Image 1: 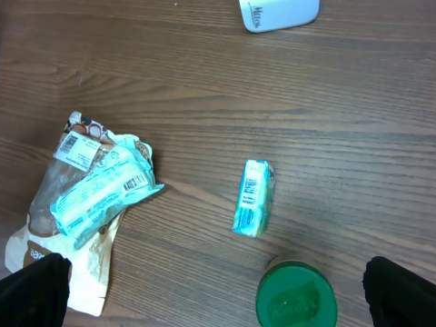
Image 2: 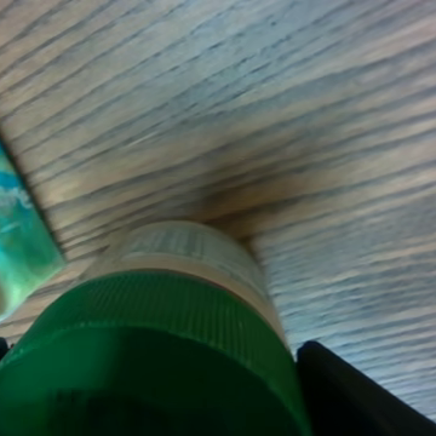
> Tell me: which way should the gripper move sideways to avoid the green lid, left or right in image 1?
left
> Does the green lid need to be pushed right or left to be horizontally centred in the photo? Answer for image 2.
right
